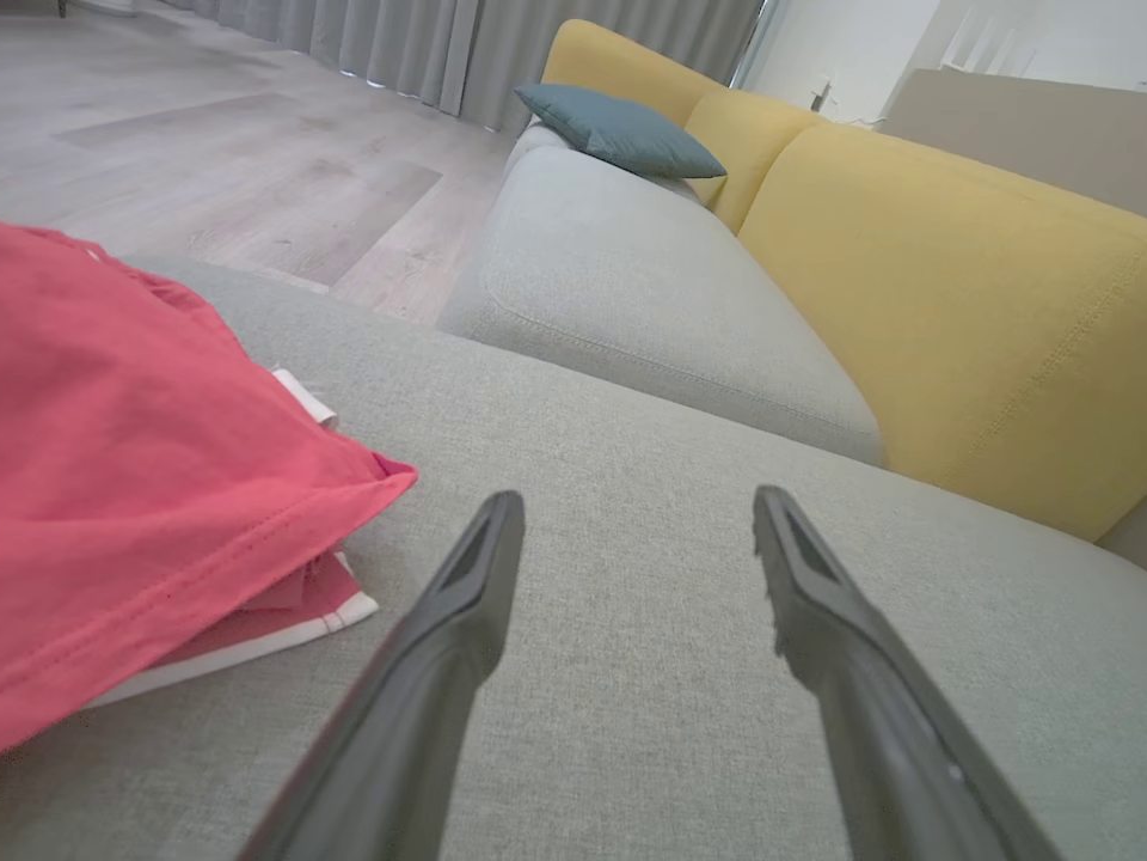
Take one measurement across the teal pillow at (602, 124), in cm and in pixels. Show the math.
Actual span ≈ 66.0 cm
Edge pixels: (516, 89), (724, 174)
Apparent span = √((724 − 516)² + (174 − 89)²) = 225 px
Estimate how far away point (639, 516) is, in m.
0.322
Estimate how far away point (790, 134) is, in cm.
153.8
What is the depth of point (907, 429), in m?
0.780
